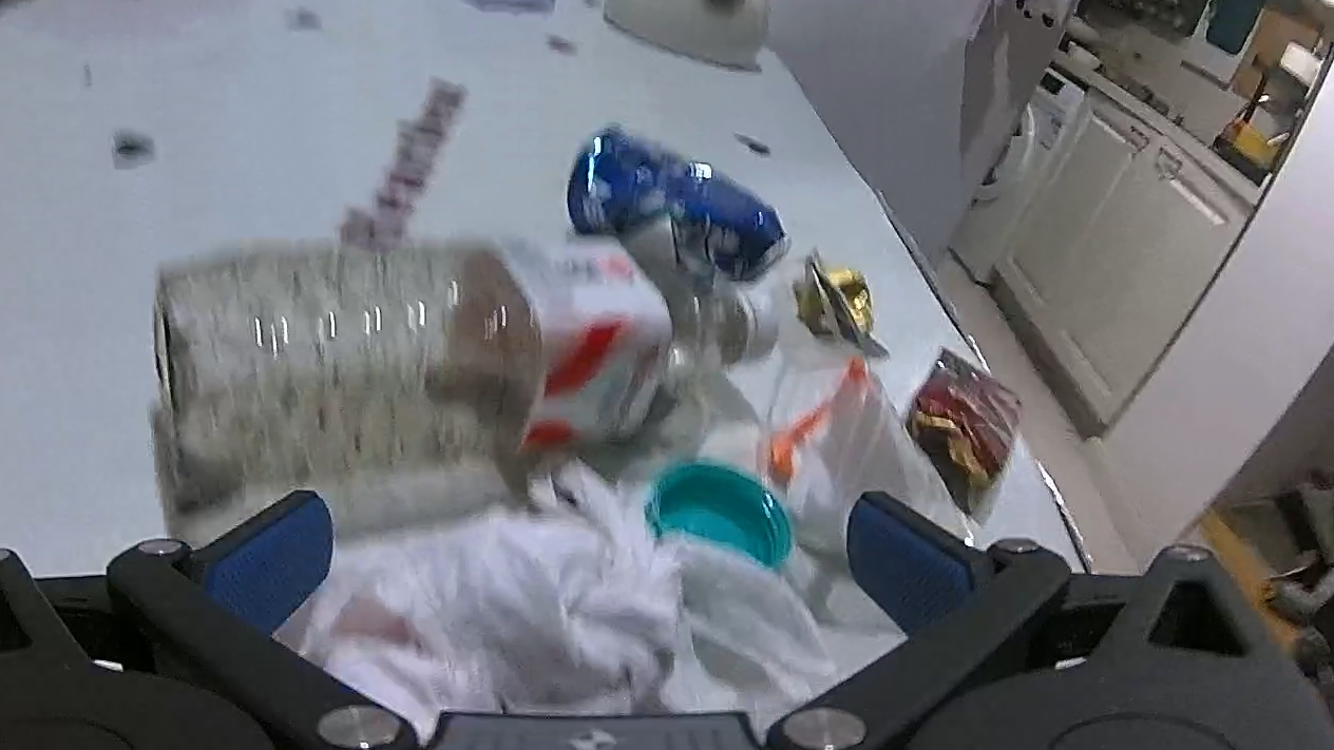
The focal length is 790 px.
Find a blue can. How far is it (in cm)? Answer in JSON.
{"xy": [679, 200], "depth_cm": 34.4}
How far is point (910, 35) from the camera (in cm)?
95.2
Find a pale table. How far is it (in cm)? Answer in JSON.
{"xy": [14, 200], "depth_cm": 27.4}
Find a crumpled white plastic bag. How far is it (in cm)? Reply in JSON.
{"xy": [520, 601], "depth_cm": 15.9}
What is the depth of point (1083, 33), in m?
2.469
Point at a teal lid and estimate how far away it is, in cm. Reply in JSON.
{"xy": [716, 512], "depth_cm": 26.3}
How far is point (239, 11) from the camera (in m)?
0.523
